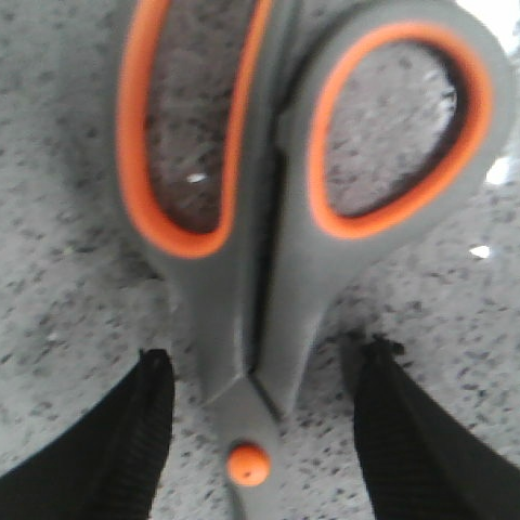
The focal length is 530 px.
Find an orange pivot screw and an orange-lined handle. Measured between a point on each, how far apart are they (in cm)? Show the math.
Orange pivot screw: pixel (248, 465), depth ≈ 12.9 cm
Orange-lined handle: pixel (351, 228), depth ≈ 11.3 cm
Gap across the image ≈ 6.1 cm
Depth gap = 12.9 - 11.3 = 1.6 cm
Straight-line distance = √(gap across the image² + depth gap²) = √(6.1² + 1.6²) = 6.3 cm
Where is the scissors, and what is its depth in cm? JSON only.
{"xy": [256, 309], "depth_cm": 12.1}
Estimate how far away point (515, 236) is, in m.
0.115
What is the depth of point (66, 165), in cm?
12.3
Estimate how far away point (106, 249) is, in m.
0.128
